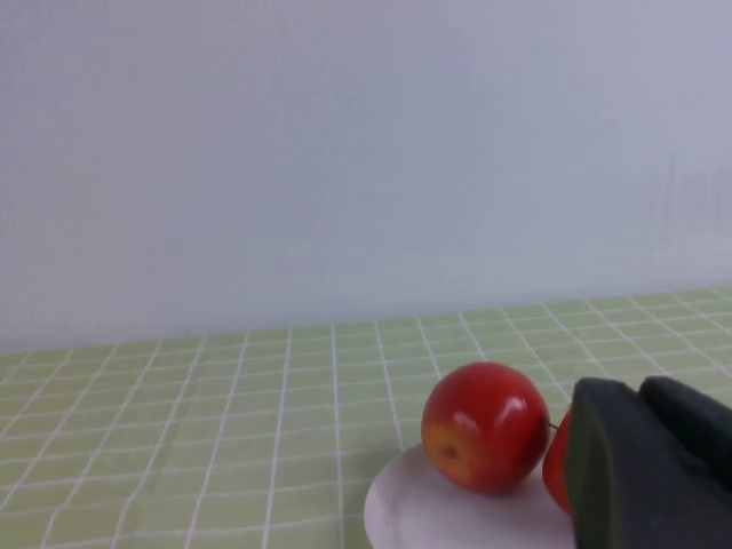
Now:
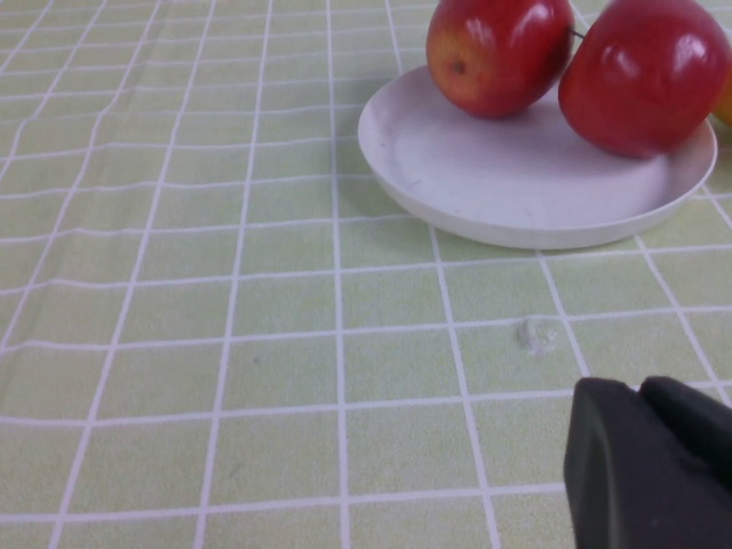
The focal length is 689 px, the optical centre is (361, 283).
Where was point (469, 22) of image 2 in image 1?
[456, 416]
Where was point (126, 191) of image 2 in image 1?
out of view
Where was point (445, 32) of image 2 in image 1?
[437, 424]
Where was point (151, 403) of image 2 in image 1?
out of view
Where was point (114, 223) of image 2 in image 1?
out of view
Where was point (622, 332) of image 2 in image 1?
out of view
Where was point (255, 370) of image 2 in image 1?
out of view
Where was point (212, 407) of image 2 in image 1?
out of view
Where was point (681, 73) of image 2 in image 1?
hidden
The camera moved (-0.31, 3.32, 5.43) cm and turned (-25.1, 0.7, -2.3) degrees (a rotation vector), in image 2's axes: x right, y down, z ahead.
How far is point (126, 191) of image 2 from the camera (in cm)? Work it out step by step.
Same point in image 1: out of view, so can't triangulate
Depth by eye ≈ 38.4 cm
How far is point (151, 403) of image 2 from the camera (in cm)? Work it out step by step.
Same point in image 1: out of view, so can't triangulate
Depth by eye ≈ 27.3 cm
